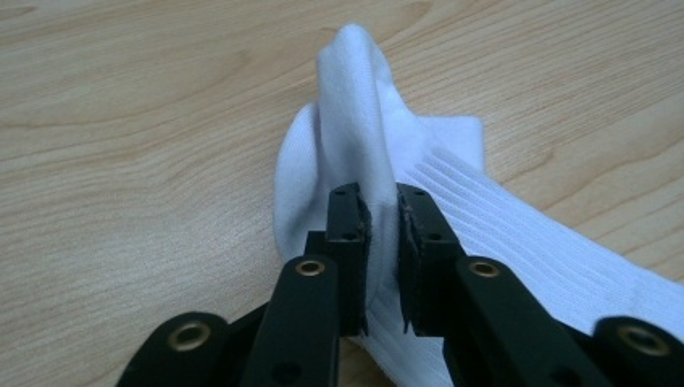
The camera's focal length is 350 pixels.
What's the camera's distance to the surface at column 618, row 187? Roughly is fine.
13 cm.

Relative to the camera, is the surface at column 297, row 234 nearer than the surface at column 620, row 33? True or false?
True.

What is the distance between the camera and the surface at column 105, row 18? Roughly is fine.
15 cm.

In terms of distance to the camera, which is greater: the surface at column 597, row 220 or the surface at column 425, row 44?
The surface at column 425, row 44.

Depth to the surface at column 44, row 347, please. Roughly is fine.
10 cm.

